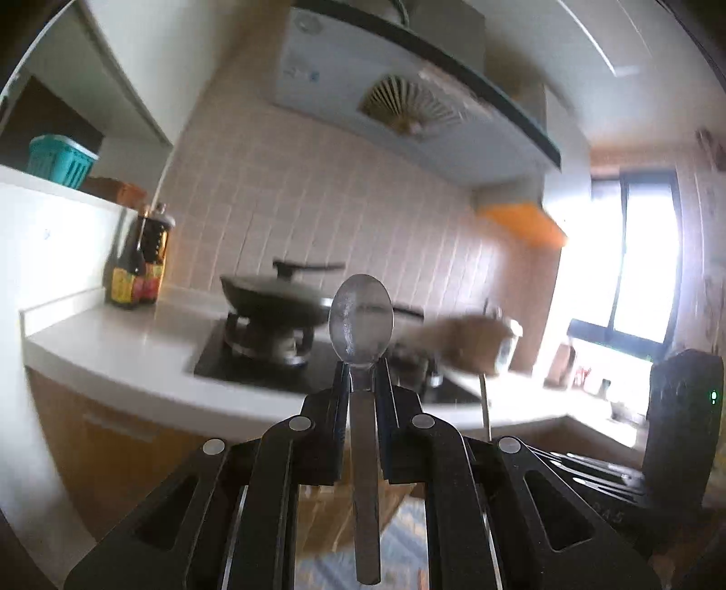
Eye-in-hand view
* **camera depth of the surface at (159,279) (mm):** 664
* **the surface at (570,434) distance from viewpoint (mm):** 682
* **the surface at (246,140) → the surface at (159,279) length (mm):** 536
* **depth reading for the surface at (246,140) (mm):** 778
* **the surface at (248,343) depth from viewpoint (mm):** 595
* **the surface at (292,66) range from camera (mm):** 564
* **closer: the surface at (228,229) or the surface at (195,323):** surface at (195,323)
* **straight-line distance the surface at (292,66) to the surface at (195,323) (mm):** 763
